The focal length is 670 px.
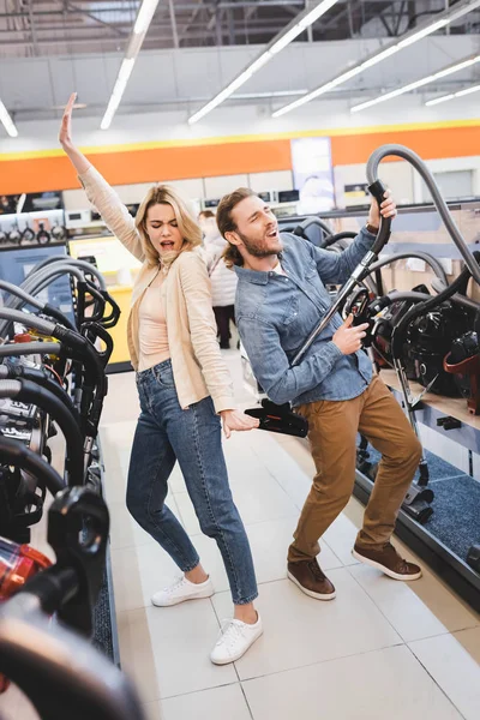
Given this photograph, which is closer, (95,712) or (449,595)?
(95,712)

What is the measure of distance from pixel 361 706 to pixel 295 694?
0.22m

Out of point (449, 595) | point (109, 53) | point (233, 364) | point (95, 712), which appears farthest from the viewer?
point (109, 53)

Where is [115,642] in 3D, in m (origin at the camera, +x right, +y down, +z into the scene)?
(-0.45, 1.02, 2.42)

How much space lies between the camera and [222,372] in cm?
219

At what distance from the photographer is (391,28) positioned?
16.6 meters

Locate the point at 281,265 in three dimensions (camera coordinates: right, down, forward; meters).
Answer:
(0.15, -0.35, 2.47)

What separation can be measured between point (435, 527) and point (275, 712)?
1478mm

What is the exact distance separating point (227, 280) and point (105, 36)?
416 inches

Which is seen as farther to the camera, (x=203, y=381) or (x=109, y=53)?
(x=109, y=53)

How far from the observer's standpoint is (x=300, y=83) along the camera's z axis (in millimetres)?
15273

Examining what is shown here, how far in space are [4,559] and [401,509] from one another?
9.00 ft

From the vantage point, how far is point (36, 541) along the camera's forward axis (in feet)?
5.95

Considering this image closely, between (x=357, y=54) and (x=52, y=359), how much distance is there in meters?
14.6

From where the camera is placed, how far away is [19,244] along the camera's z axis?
7824mm

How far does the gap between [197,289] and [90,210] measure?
11.5 metres

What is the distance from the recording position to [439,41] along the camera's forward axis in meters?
15.6

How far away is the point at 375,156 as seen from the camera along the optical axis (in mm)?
2391

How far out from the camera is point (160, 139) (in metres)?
15.4

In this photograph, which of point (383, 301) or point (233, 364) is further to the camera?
point (233, 364)

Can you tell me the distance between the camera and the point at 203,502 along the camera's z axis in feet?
7.61

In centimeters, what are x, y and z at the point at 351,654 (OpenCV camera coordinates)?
(40, 106, 240)

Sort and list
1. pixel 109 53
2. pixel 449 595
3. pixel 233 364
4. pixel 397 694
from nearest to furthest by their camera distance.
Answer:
1. pixel 397 694
2. pixel 449 595
3. pixel 233 364
4. pixel 109 53
